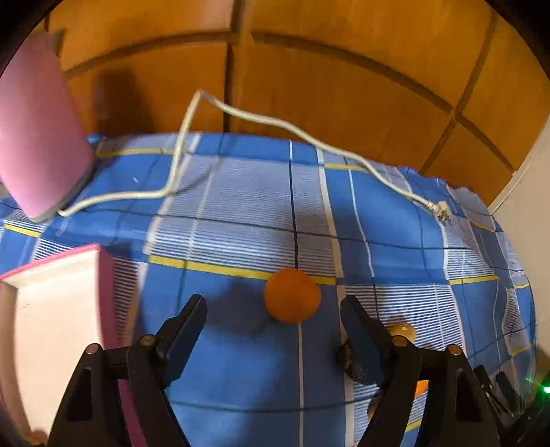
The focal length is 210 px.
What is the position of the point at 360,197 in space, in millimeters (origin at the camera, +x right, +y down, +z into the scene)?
(109, -53, 244)

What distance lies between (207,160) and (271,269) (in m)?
0.16

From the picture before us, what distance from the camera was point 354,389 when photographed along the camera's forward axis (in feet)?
0.42

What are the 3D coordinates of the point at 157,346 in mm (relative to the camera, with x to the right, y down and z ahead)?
(-42, 39, 61)

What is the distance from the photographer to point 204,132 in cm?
27.3

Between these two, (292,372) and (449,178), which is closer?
(292,372)

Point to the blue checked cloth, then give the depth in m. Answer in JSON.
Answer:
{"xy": [241, 213], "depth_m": 0.204}

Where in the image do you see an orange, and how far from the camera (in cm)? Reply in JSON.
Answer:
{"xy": [292, 296], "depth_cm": 13.5}

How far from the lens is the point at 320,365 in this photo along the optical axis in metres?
0.14

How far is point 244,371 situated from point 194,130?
1.085 ft

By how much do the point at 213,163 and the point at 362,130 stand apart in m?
0.24

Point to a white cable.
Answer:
(275,120)

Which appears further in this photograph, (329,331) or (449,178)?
(449,178)

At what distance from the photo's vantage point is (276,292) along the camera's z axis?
5.43 inches

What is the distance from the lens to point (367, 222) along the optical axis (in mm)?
231

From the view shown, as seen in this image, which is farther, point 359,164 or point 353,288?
point 359,164

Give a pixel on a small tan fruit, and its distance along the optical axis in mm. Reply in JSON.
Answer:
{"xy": [402, 330], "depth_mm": 145}

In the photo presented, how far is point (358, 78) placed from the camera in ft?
0.72

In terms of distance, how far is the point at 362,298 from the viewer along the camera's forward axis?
6.98 inches

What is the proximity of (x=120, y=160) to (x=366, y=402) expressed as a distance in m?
0.39

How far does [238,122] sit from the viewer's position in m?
0.29
